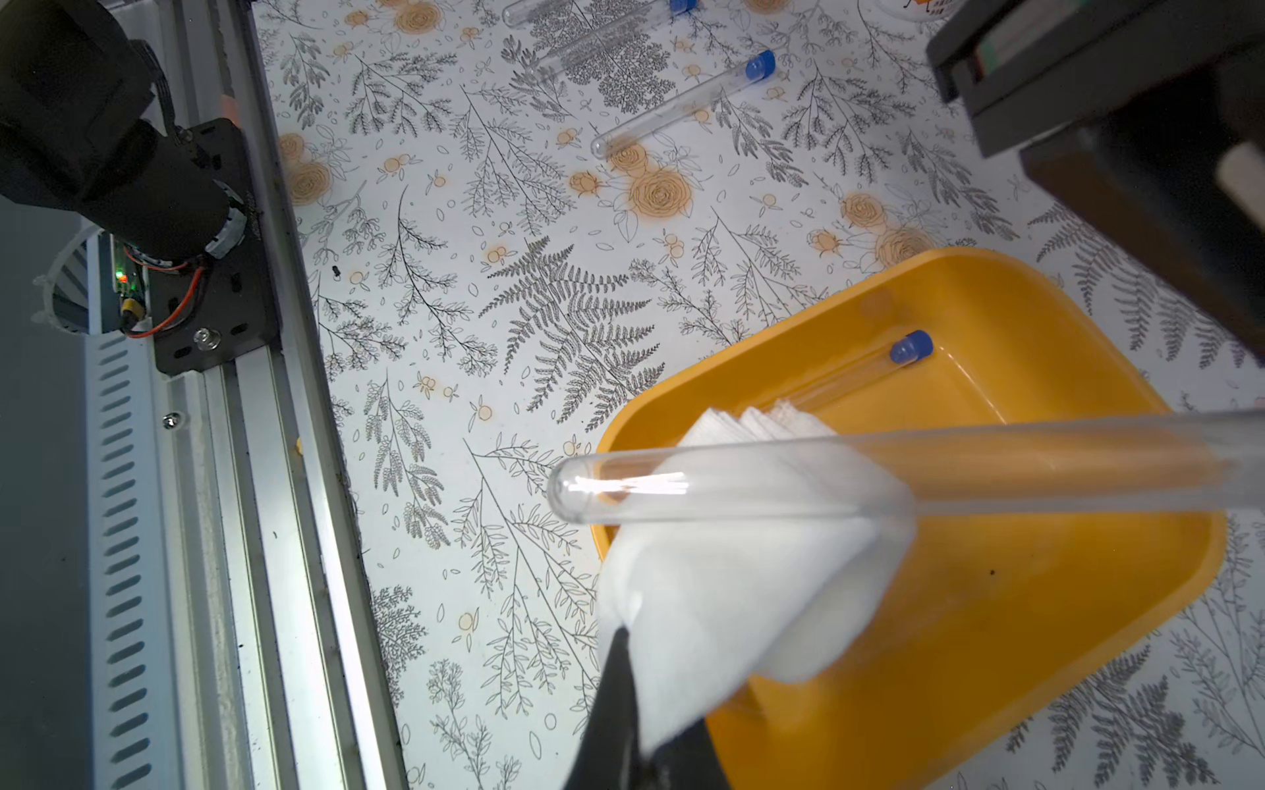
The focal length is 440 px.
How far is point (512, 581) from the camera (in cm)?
23.7
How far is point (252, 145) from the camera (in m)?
0.34
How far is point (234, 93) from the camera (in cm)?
36.6
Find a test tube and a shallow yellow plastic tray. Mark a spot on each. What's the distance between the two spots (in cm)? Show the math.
Test tube: pixel (748, 72), depth ≈ 34.5 cm
Shallow yellow plastic tray: pixel (1016, 602), depth ≈ 21.5 cm
Difference in the image plane ≈ 34.3 cm
Depth difference = 34.5 − 21.5 = 13.0 cm
Distance = √(difference in the image plane² + depth difference²) = √(34.3² + 13.0²) = 36.7 cm
